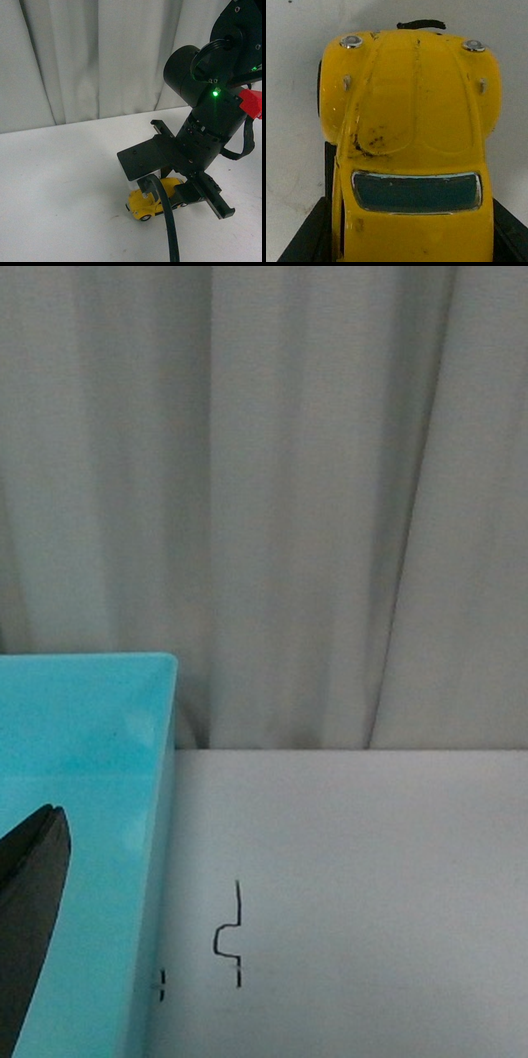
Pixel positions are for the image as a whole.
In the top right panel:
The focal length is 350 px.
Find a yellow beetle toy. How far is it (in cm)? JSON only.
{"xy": [410, 129], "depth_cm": 8.0}
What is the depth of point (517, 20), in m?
0.113
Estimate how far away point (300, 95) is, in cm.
10.9
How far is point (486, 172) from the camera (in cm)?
8.1
